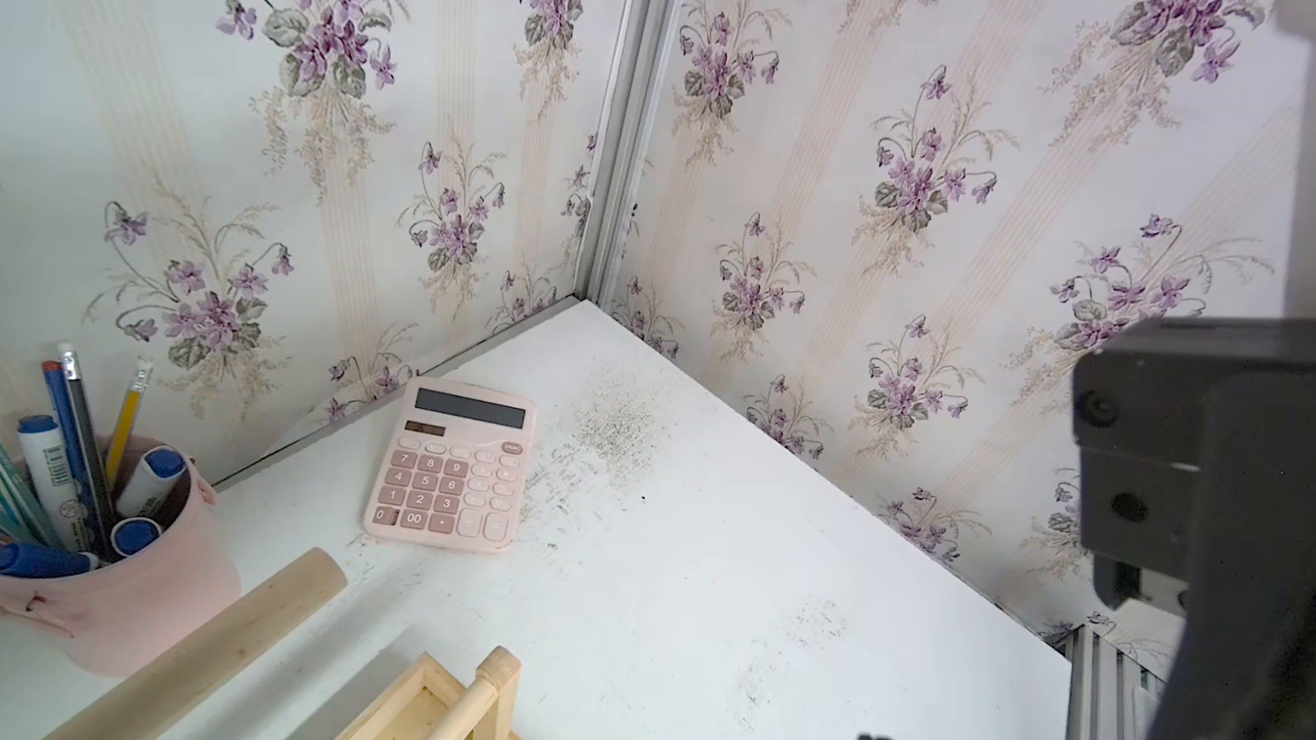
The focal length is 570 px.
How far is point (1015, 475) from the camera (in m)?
0.637
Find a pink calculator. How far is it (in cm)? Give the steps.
Pixel: (447, 491)
Opposite edges: (435, 546), (469, 384)
Size in the image = √((469 - 435)² + (546 - 384)²) = 166 px
Real size ≈ 14.8 cm
Distance from the camera = focal length × real size / size in the image = 570 × 14.8 / 166 = 50.8 cm
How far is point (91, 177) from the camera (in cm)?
31.8
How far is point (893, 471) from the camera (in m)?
0.712
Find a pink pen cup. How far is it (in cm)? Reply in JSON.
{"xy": [123, 609], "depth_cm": 31.7}
